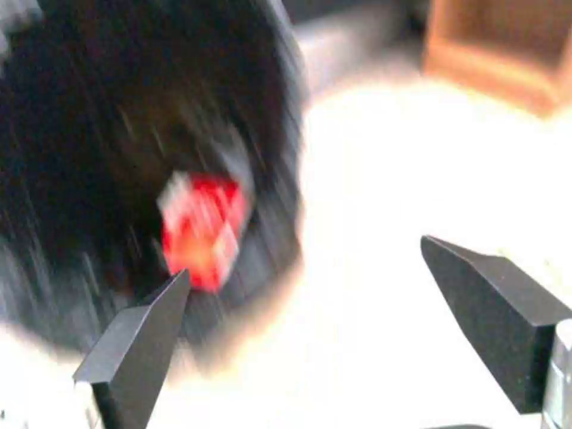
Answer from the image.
In this image, is the surface at <368, 53> over 59 cm away from the camera? True or false?
Answer: true
What is the true 3D distance from the surface at <368, 53> to the surface at <562, 123>? Reply in plain English.
Answer: The surface at <368, 53> and the surface at <562, 123> sit about 55.4 cm from each other.
Compute the depth of the surface at <332, 95> in camera coordinates. Reply in plain English.
Answer: Looking through the camera, the surface at <332, 95> is about 97.3 cm away.
Measure how far the surface at <413, 68> and the surface at <333, 275> are from each other. Reply in plain English.
Answer: The distance of the surface at <413, 68> from the surface at <333, 275> is about 80.3 cm.
